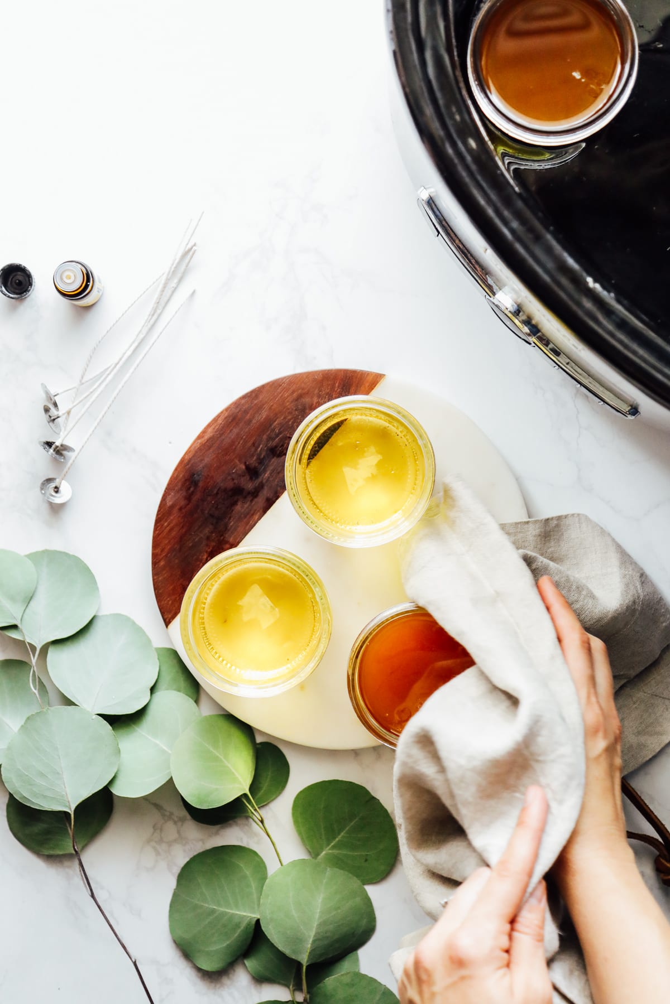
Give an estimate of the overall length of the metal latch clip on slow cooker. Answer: Roughly 14.7 cm.
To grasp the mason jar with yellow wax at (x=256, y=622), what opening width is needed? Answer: Roughly 8.4 cm.
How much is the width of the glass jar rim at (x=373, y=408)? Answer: Roughly 8.2 cm.
